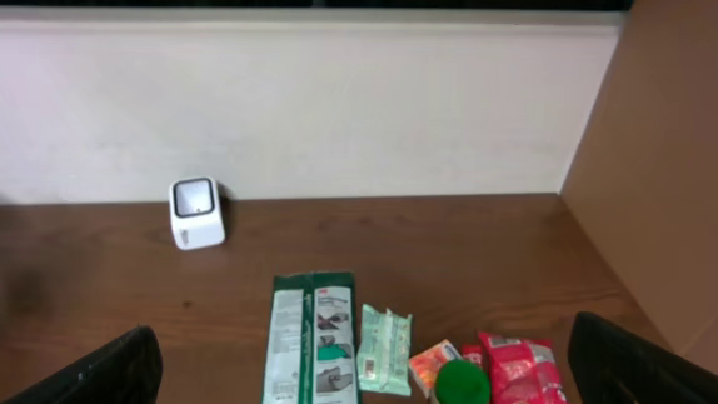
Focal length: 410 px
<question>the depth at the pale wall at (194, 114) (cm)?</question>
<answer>75.2 cm.</answer>
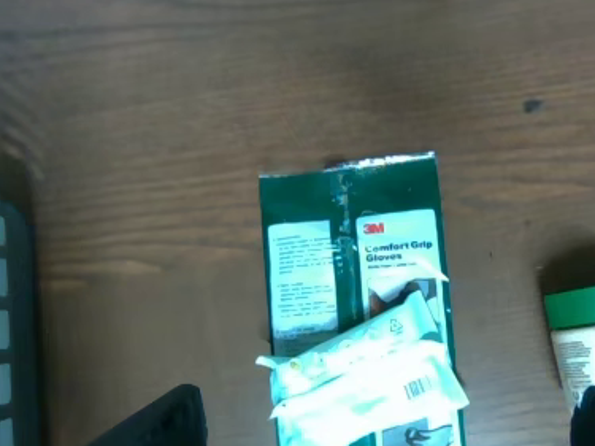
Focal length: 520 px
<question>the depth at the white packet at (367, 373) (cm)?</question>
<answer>34.5 cm.</answer>
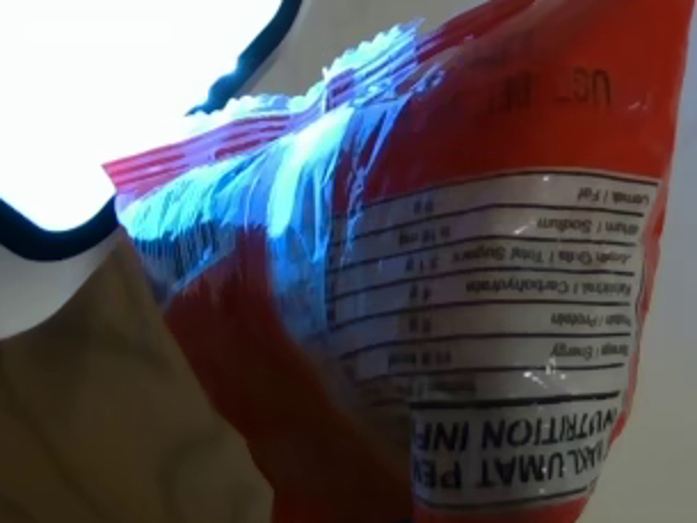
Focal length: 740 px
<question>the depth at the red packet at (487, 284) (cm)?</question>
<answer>6.8 cm.</answer>
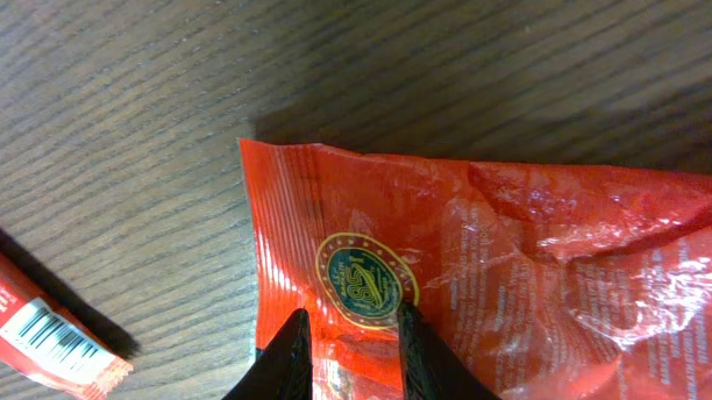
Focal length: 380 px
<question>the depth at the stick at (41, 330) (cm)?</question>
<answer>12.0 cm.</answer>
